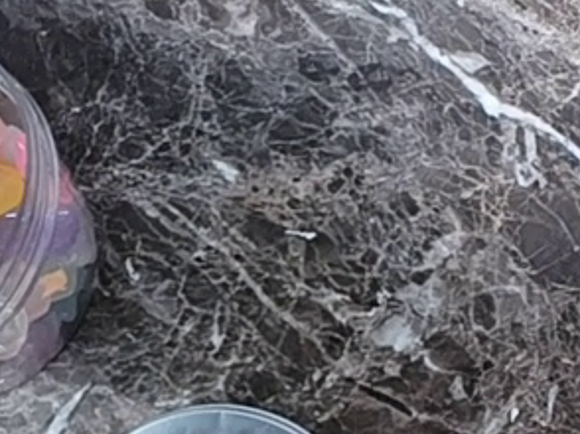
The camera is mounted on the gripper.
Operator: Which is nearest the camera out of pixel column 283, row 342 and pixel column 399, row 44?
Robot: pixel column 283, row 342
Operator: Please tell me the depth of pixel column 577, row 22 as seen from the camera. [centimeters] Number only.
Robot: 23.1
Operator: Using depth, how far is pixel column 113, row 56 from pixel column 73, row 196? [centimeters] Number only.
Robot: 6.8
